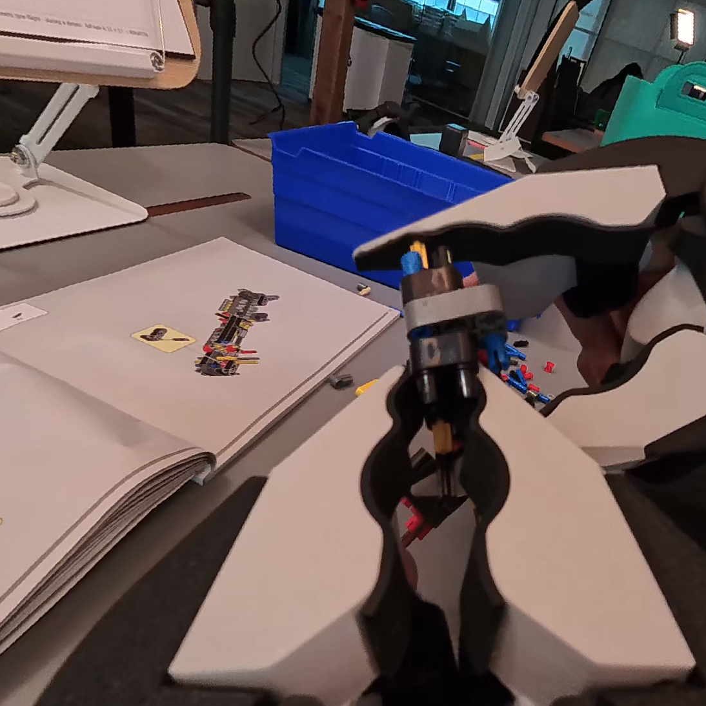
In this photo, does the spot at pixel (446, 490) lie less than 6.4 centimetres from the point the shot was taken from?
No.

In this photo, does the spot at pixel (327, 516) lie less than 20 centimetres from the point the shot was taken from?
Yes.

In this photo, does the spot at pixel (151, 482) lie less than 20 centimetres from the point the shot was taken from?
No.

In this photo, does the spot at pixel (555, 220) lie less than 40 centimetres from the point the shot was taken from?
Yes.

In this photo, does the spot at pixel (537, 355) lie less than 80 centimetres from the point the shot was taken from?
Yes.

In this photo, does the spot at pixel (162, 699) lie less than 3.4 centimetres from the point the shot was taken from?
No.

